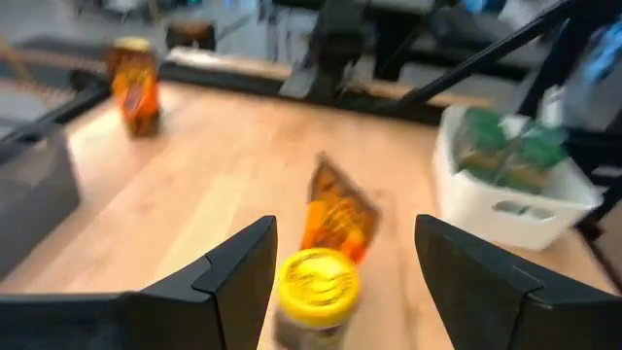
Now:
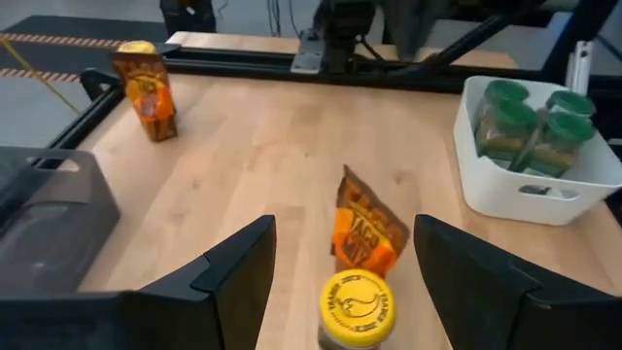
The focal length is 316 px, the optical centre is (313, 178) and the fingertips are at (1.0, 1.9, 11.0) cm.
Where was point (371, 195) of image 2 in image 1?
[346, 183]
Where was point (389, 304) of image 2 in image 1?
[352, 283]
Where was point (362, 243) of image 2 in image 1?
[331, 239]
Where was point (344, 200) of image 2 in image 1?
[317, 193]
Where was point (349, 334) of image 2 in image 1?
[305, 309]
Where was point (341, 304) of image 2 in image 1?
[299, 280]
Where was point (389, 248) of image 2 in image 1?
[360, 237]
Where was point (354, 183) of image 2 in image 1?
[329, 172]
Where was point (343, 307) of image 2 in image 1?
[301, 283]
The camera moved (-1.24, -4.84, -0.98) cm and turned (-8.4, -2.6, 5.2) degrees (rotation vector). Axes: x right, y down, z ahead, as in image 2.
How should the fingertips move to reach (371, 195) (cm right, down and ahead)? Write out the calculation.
Match in image 1: (346, 183)
Lens distortion: small
Without the rotation = (346, 183) rotated by (8.4, 2.6, -5.2) degrees = (359, 133)
Disparity in y = 133 - 195 = -62 px
Pixels from centre = 133 - 178 = -45 px
Depth = (focal length · move down - pixels from centre · move ahead) / disparity = (316 · (-4.84) - (-45) · (-0.98)) / (-62) = (-1529.44 - 44.1) / (-62) = -1573.54 / (-62) = 25.4 cm
Right of the camera = (x - centre x) · depth / focal length = (371 - 313) · 25.4 / 316 = 4.7 cm
Down from the camera = (y - centre y) · depth / focal length = (195 - 178) · 25.4 / 316 = 1.4 cm
Offset = (right, down, depth) - fingertips = (4.7, 1.4, 25.4) - (1.0, 1.9, 11.0) = (3.7, -0.5, 14.4) cm
Between the fingers? no
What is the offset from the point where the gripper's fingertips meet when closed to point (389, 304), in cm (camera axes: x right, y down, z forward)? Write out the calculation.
Match in image 1: (352, 283)
Lens distortion: small
Without the rotation = (352, 283) rotated by (8.4, 2.6, -5.2) degrees = (372, 230)
Disparity in y = 230 - 304 = -74 px
Pixels from centre = 230 - 178 = 52 px
Depth = (focal length · move down - pixels from centre · move ahead) / disparity = (316 · (-4.84) - 52 · (-0.98)) / (-74) = (-1529.44 - (-50.96)) / (-74) = -1478.48 / (-74) = 20.0 cm
Right of the camera = (x - centre x) · depth / focal length = (389 - 313) · 20.0 / 316 = 4.8 cm
Down from the camera = (y - centre y) · depth / focal length = (304 - 178) · 20.0 / 316 = 8.0 cm
Offset = (right, down, depth) - fingertips = (4.8, 8.0, 20.0) - (1.0, 1.9, 11.0) = (3.8, 6.1, 9.0) cm
Between the fingers? no
